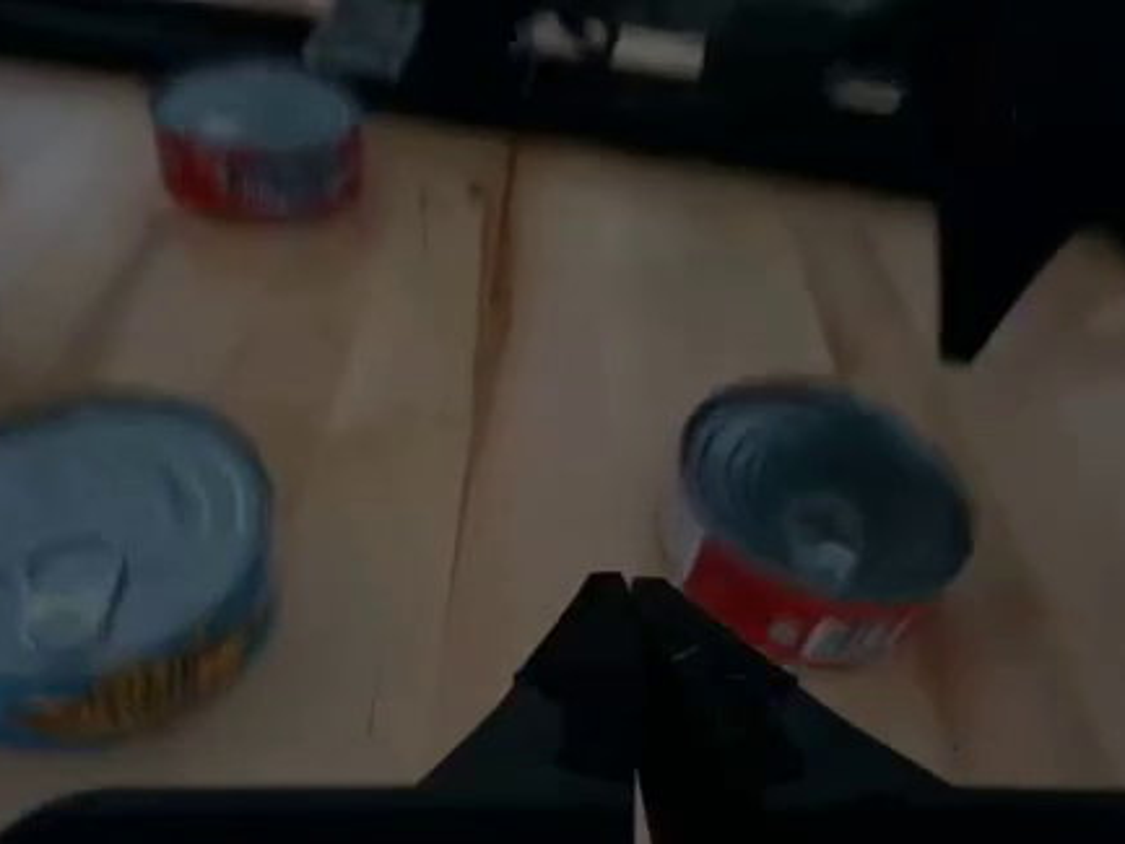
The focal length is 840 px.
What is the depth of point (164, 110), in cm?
33.1
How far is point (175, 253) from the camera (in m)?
0.322
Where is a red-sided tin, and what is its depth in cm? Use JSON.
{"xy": [814, 515], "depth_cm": 22.8}
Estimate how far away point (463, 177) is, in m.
0.399
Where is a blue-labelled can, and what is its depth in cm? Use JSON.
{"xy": [71, 593], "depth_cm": 18.1}
